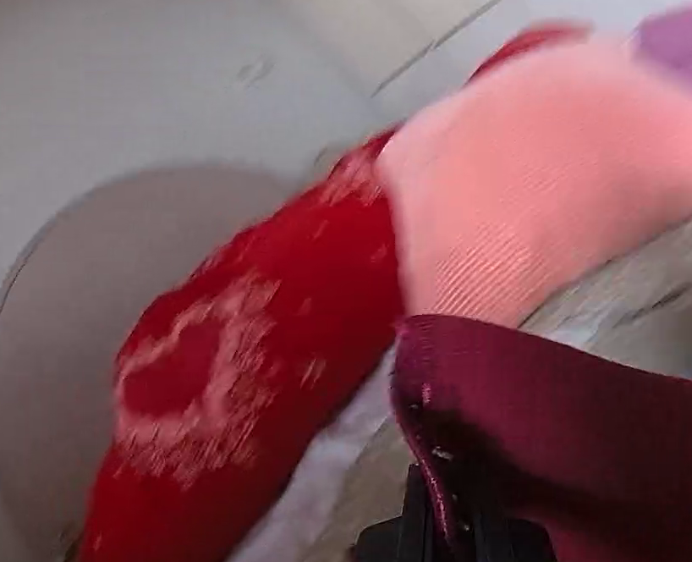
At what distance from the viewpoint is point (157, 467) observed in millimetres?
582

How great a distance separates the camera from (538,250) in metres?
0.42

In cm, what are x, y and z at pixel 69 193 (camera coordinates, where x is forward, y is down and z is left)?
(150.6, -30.1, 90.0)

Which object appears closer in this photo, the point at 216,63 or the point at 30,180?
the point at 30,180

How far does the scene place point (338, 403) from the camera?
2.131 ft

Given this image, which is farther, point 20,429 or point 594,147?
point 20,429

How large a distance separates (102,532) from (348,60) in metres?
2.20

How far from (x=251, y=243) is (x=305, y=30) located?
165.5cm

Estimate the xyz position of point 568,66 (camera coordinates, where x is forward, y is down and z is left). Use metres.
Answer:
(0.485, -0.235, -0.223)

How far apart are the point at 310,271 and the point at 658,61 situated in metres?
0.58

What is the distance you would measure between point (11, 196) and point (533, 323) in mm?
1586

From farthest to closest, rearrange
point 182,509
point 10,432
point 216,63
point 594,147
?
1. point 216,63
2. point 10,432
3. point 182,509
4. point 594,147

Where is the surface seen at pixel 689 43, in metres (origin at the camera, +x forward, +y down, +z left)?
(0.575, -0.364, -0.468)

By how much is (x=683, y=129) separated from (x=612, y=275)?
0.15 meters

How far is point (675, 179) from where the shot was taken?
1.182 ft

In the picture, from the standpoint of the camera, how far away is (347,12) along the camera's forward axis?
2.10m

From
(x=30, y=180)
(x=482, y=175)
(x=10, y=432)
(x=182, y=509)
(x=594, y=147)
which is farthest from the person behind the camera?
(x=30, y=180)

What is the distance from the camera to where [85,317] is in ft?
4.77

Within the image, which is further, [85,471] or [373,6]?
[373,6]

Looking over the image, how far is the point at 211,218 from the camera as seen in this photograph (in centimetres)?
176.5

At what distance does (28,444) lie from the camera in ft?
4.16

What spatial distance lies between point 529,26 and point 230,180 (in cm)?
124.6

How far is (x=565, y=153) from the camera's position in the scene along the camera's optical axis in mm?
416
